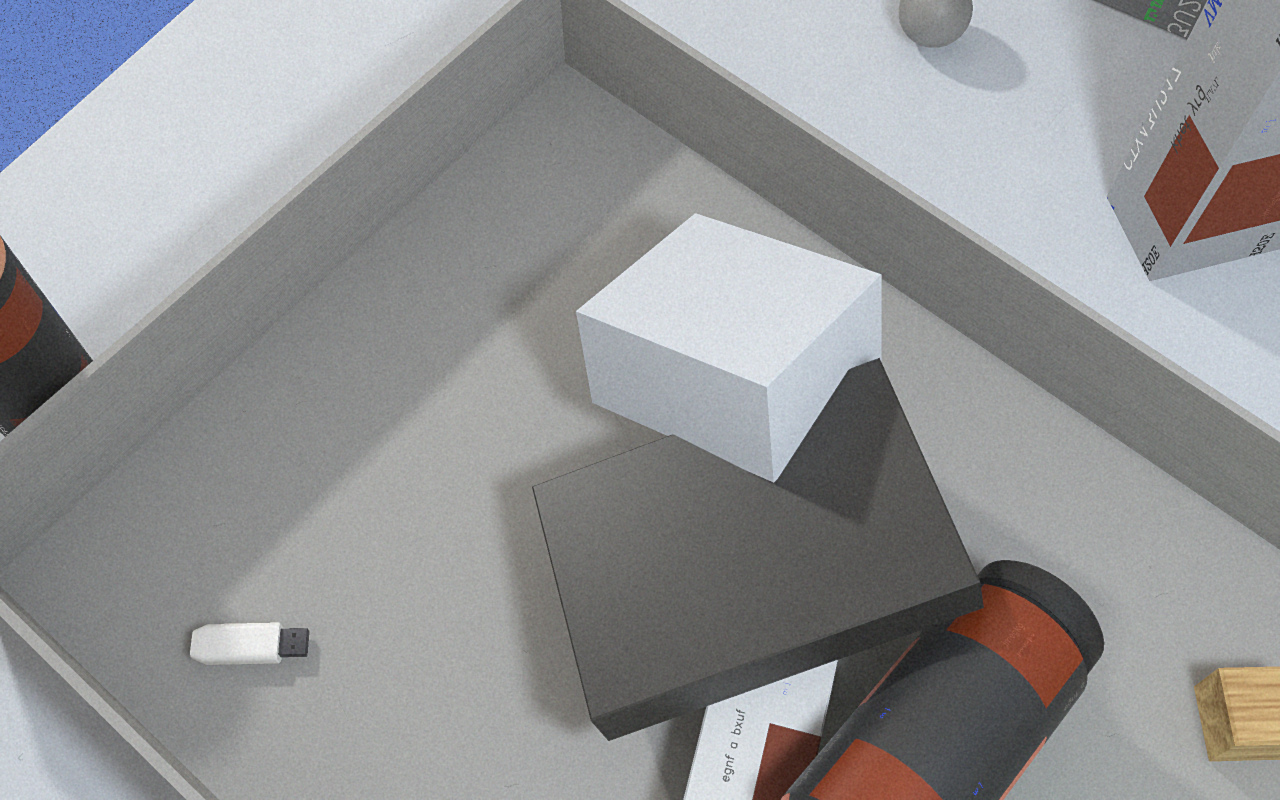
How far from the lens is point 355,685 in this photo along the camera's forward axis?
0.619 metres

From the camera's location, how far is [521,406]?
2.231 ft

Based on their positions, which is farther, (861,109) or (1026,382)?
(861,109)

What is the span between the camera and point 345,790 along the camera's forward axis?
1.965ft

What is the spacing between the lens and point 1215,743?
0.595 m

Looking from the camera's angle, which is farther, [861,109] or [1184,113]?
[861,109]

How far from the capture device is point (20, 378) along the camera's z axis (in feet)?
1.993

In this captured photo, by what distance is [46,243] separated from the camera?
725mm

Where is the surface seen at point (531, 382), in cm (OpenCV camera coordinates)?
(-5.3, -0.9, 68.6)

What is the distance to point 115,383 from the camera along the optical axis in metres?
0.624

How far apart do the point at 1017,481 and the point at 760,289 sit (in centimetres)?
16.7

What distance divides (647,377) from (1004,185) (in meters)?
0.261

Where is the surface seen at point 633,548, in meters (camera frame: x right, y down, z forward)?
(-0.003, 0.061, 0.581)

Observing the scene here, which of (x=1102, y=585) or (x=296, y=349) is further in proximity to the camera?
(x=296, y=349)

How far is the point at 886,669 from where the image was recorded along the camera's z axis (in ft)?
2.041

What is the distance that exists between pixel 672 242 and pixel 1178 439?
0.246 metres

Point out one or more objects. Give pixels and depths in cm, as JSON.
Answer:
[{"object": "plug", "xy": [247, 643], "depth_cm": 61.7}]

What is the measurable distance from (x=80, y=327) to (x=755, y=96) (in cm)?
35.3
